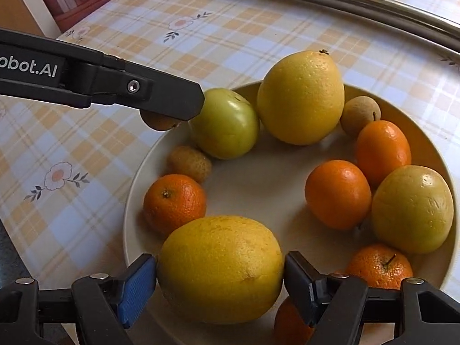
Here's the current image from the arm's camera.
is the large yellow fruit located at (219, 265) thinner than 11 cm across Yes.
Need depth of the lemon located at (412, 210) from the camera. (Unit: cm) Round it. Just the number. 15
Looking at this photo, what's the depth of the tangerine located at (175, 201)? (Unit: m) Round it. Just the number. 0.19
